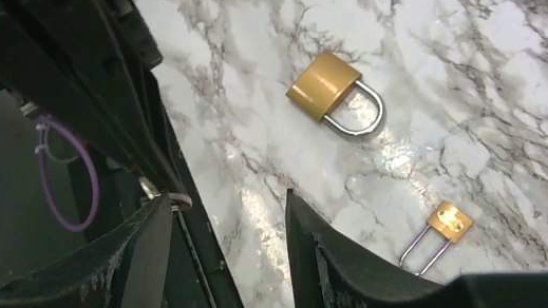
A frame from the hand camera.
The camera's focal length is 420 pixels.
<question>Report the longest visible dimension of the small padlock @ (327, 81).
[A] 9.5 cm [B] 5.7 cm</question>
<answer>A</answer>
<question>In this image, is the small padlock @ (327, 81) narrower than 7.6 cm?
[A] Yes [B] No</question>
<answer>A</answer>
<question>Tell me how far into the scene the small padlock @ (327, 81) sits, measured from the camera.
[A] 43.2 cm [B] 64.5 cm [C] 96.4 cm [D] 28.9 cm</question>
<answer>A</answer>
